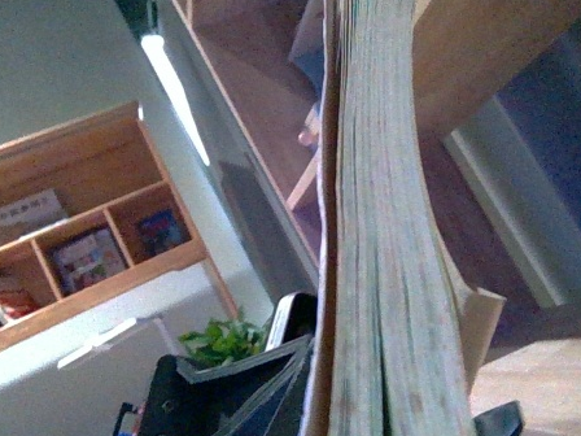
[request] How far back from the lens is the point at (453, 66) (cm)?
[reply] Approximately 48 centimetres.
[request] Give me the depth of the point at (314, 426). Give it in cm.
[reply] Approximately 7 centimetres.
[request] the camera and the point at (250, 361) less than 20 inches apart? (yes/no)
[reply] Yes.
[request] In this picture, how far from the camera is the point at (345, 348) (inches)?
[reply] Approximately 3 inches.
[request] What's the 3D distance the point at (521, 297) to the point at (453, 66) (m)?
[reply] Approximately 0.46 metres.
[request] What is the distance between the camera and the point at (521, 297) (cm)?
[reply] Approximately 79 centimetres.
